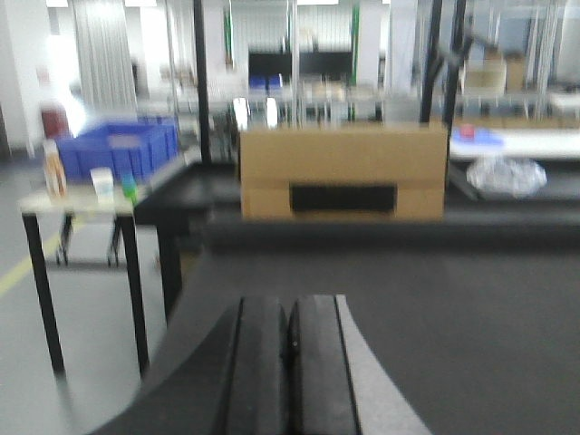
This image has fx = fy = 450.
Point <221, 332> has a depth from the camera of 8.9cm.
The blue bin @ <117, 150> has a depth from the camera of 153.6cm.
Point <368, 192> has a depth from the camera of 101.0cm.
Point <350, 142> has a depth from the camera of 98.1cm.
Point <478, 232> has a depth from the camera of 100.7cm.
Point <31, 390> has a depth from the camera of 160.7cm.
